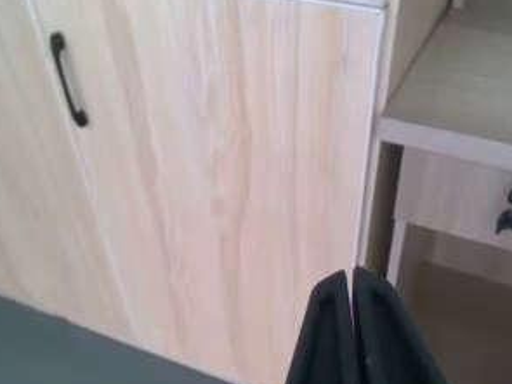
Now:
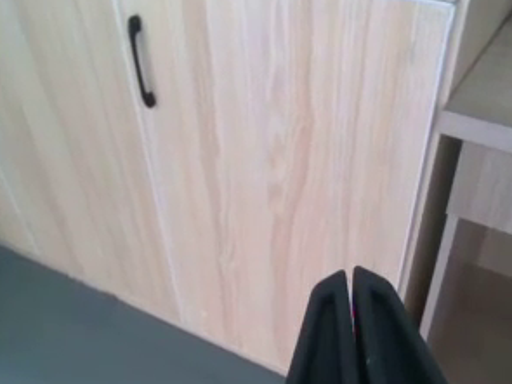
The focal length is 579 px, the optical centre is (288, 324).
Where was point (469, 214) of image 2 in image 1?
[416, 219]
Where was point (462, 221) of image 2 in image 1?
[410, 226]
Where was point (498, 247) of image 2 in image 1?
[449, 249]
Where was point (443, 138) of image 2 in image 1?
[384, 144]
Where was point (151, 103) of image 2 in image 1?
[83, 122]
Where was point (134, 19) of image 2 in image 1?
[56, 37]
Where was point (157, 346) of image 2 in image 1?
[113, 368]
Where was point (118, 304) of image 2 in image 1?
[70, 327]
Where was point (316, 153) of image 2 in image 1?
[258, 166]
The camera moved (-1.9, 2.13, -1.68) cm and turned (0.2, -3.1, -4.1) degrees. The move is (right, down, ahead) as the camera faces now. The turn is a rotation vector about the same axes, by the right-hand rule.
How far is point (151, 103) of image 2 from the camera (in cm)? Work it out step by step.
Match in image 1: (83, 122)
Lens distortion: small
With the camera's turn undone = (83, 122) rotated by (-0.2, 3.1, 4.1) degrees = (132, 115)
Shift in x = 132 - 151 = -19 px
Pixels from centre = 132 - 288 = -156 px
Depth = (focal length × move right - pixels from centre × move ahead) / shift = (579 × (-1.9) - (-156) × (-1.68)) / (-19) = (-1100.1 - 262.08) / (-19) = -1362.18 / (-19) = 71.7 cm
